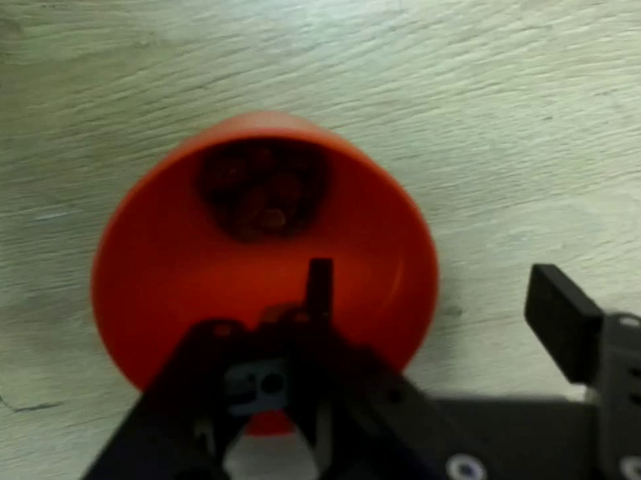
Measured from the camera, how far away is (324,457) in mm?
104

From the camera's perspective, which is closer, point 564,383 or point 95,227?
point 95,227

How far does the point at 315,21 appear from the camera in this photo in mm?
217

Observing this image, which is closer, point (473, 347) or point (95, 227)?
point (95, 227)

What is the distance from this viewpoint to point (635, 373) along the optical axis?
92 mm

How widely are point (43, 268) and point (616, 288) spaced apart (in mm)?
315

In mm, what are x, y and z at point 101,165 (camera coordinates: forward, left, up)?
(229, 101, 35)

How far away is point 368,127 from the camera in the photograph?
0.777ft

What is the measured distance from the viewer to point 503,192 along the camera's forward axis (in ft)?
0.843

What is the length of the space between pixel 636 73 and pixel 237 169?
0.203 metres

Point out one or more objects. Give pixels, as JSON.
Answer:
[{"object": "orange cup", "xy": [249, 266]}]

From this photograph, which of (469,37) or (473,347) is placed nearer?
(469,37)

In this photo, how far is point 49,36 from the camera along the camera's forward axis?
0.208 meters

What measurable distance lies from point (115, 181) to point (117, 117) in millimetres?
30

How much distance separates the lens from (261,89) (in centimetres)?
22.5

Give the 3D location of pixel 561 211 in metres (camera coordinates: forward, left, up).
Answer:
(0.265, -0.132, 0.016)

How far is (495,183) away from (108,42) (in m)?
0.195

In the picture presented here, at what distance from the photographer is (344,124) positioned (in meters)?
0.235
